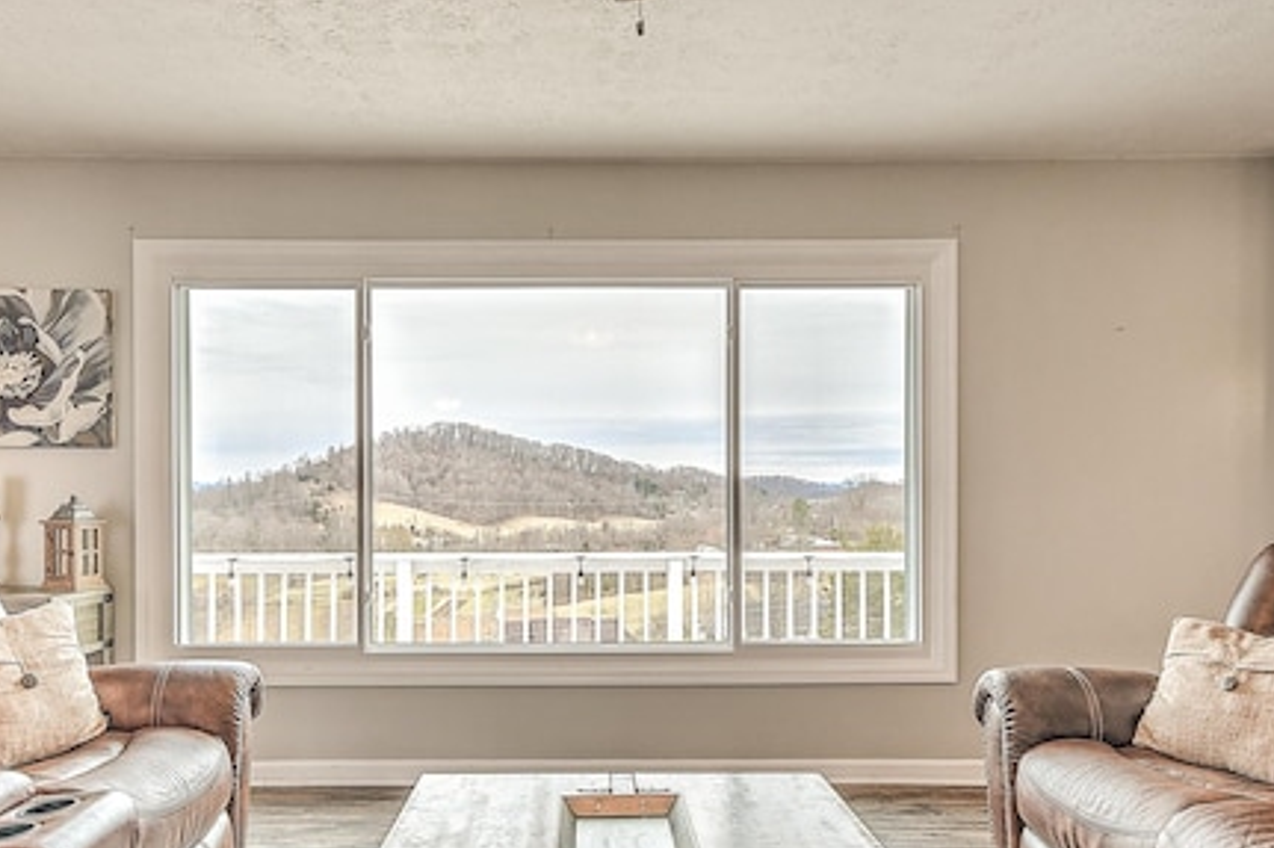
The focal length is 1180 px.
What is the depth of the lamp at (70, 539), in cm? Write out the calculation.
Endpoints: (75, 496), (75, 593)
True size: about 38.3 cm
Size in pixels = 593 - 496 = 97 px
Depth = focal length * true size / size in pixels = 1180 * 38.3 / 97 = 465.9 cm
